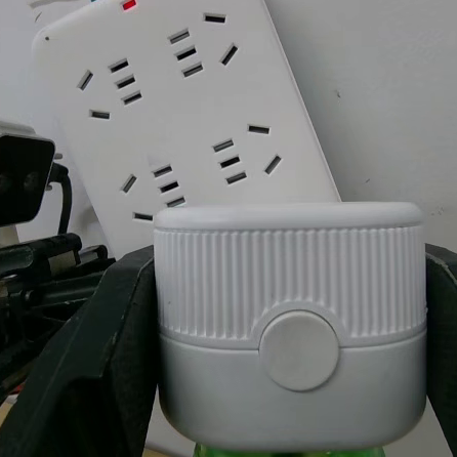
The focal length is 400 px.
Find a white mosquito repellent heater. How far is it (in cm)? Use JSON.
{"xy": [293, 314], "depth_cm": 7.0}
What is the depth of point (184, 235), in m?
0.07
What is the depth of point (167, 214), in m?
0.08
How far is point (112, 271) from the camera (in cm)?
7.8
